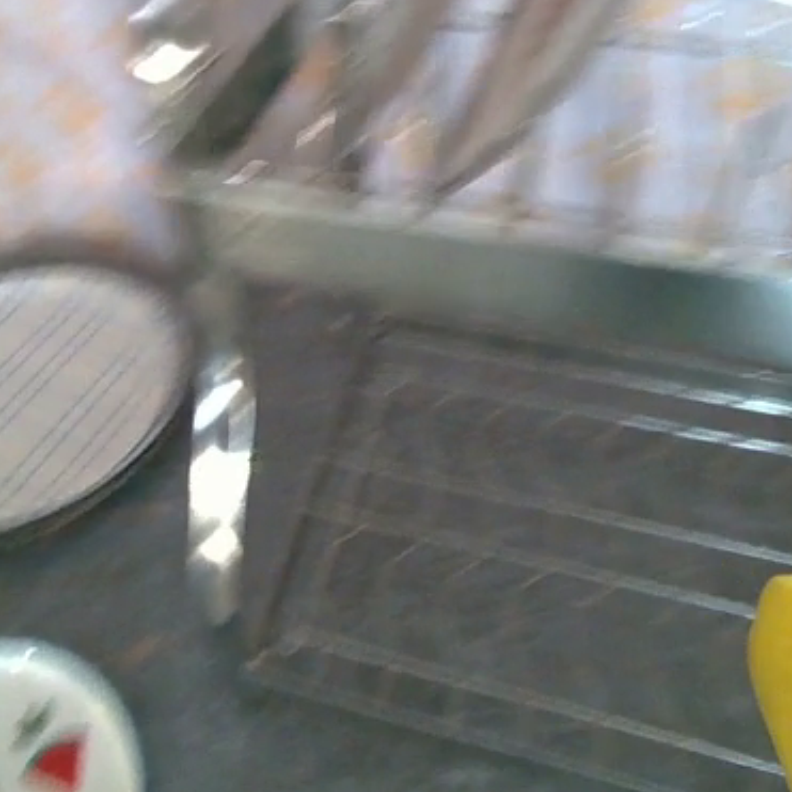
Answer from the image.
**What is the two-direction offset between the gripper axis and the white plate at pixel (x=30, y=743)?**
Go 17.1 cm left and 34.3 cm down.

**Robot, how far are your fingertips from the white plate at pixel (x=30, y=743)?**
It's 45.0 cm.

